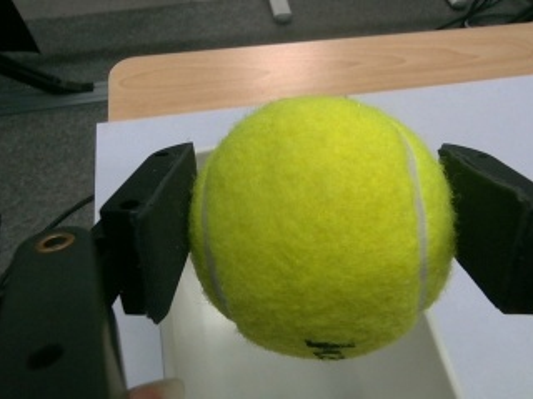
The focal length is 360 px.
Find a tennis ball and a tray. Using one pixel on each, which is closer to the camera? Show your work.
Tennis ball: at (320, 225), depth ≈ 6.1 cm
Tray: at (192, 349), depth ≈ 19.7 cm
Comparison: 6.1 < 19.7
Closer to the camera: tennis ball
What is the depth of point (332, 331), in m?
0.067
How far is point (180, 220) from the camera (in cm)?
9.1
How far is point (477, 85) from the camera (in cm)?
33.7
